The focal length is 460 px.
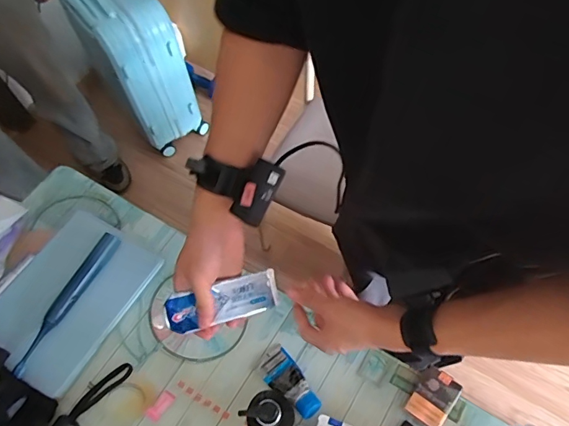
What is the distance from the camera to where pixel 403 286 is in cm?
48.0

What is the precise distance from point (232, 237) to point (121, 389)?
1.068 ft

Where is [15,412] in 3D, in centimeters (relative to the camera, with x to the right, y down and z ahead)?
(-37.1, 27.5, 61.2)

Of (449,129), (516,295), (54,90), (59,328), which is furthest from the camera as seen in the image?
(54,90)

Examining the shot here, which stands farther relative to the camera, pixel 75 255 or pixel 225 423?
pixel 75 255

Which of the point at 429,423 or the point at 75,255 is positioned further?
the point at 75,255

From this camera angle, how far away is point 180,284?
1.793 ft

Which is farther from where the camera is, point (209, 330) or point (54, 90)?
point (54, 90)

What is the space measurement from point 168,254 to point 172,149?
1054mm

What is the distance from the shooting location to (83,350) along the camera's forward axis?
2.254ft

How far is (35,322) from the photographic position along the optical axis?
73.7 cm

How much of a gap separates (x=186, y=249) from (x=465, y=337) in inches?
12.30

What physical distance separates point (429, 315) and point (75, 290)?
53.9cm

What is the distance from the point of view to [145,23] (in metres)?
1.372

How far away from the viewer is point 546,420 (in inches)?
51.33

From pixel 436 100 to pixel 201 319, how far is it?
369mm

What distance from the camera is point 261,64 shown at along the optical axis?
472 millimetres

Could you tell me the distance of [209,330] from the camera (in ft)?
1.793

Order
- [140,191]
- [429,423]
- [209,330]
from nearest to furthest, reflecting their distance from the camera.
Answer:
[209,330], [429,423], [140,191]

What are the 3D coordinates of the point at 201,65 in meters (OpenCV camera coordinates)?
(-0.346, -0.607, 1.954)

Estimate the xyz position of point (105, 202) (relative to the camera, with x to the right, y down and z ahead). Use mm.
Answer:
(-327, -18, 836)

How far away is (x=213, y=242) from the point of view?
1.686 feet

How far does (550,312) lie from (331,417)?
1.184 ft
